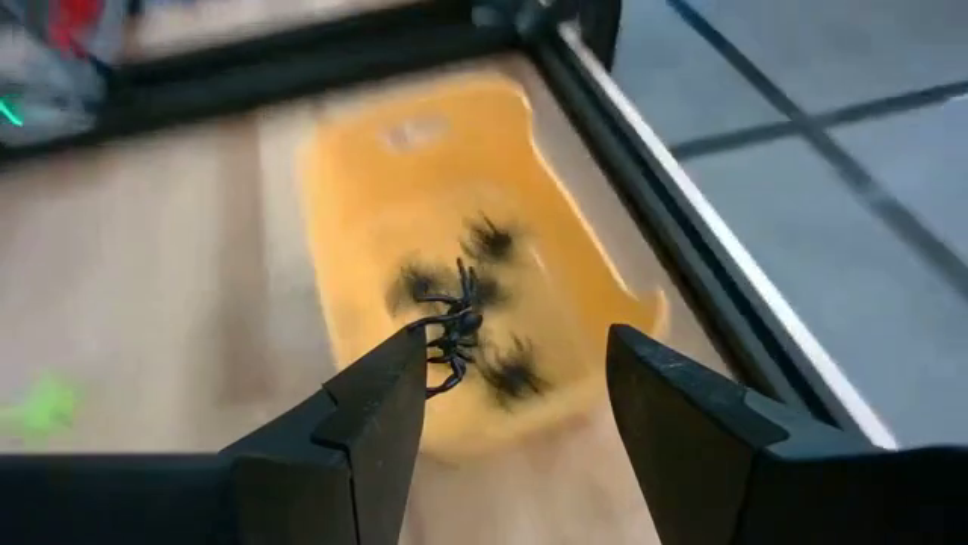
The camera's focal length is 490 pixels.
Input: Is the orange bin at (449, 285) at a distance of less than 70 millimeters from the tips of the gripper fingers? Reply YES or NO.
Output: NO
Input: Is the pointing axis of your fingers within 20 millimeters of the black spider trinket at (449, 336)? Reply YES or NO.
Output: NO
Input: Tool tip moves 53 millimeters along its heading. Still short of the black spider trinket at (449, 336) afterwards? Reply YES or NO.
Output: YES
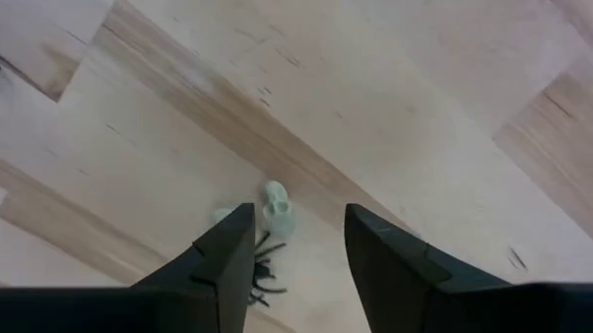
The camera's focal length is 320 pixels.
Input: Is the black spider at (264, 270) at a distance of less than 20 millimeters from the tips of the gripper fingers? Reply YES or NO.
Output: NO
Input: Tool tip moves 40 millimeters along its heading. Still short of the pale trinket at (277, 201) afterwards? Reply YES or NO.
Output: NO
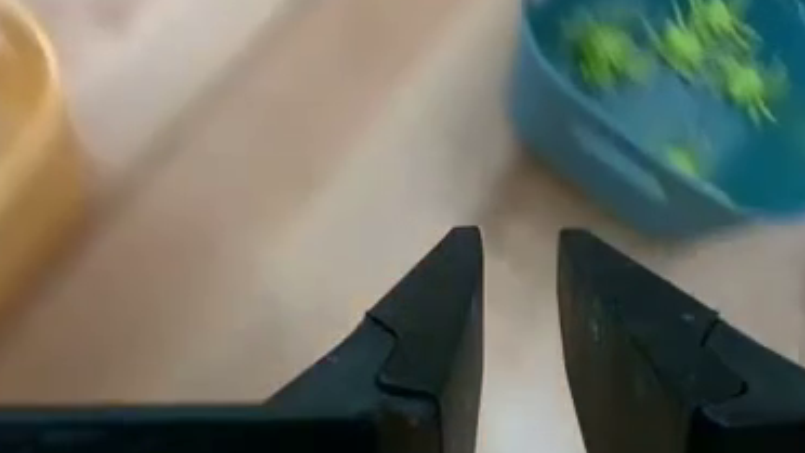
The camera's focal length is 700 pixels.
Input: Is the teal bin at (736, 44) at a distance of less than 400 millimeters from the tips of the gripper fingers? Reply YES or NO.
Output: YES
